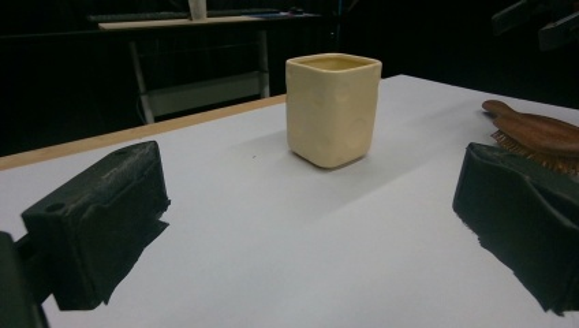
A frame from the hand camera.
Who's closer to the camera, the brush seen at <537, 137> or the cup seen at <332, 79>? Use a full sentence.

The nearer to the camera, of the brush seen at <537, 137> and the cup seen at <332, 79>, is the cup.

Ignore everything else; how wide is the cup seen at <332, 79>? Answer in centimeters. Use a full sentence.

The physical width of the cup seen at <332, 79> comes out to 9.6 cm.

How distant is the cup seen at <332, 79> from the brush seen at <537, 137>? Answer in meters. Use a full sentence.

Measured in 3D, the distance from the brush seen at <537, 137> to the cup seen at <332, 79> is 0.242 m.

